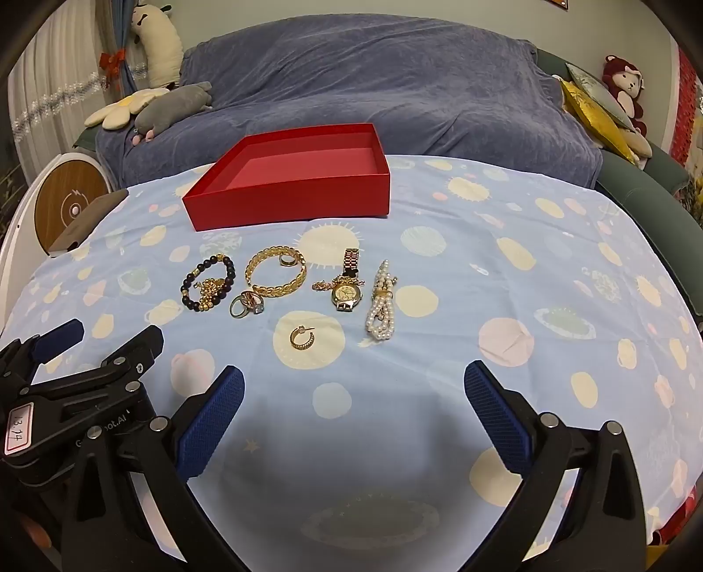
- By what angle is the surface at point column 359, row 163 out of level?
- 2°
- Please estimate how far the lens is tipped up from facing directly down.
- 42°
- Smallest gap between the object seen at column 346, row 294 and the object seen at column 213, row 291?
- 7.7 centimetres
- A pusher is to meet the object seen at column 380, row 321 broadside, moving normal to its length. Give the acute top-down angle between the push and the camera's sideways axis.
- 13°
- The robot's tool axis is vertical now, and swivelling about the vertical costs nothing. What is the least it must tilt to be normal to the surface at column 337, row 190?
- 90°
